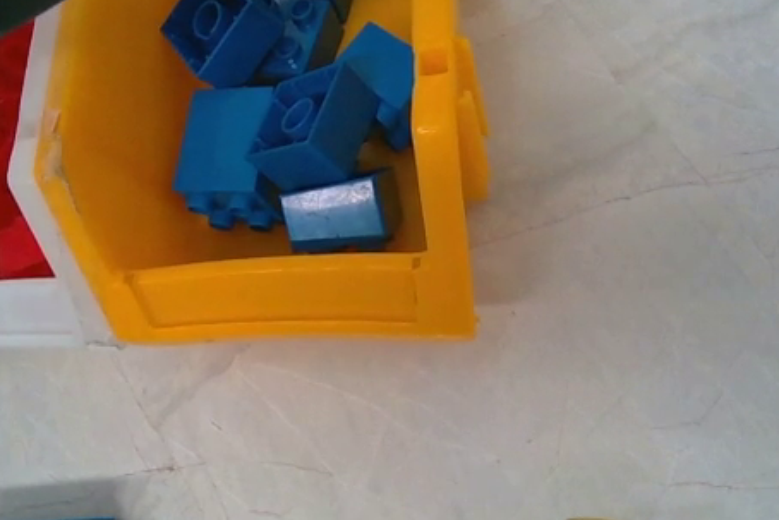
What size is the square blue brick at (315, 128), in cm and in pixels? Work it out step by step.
Real size ≈ 4.2 cm
Opposite edges: (291, 189), (342, 63)
Size in the image = √((342 − 291)² + (189 − 63)²) = 136 px
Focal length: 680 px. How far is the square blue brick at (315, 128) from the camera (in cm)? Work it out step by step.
Depth = focal length × real size / size in the image = 680 × 4.2 / 136 = 21.0 cm
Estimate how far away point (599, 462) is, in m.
0.196
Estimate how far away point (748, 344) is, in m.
0.190
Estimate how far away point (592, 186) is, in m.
0.217
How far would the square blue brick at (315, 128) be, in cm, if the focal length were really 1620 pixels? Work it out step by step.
Depth = focal length × real size / size in the image = 1620 × 4.2 / 136 = 50.0 cm
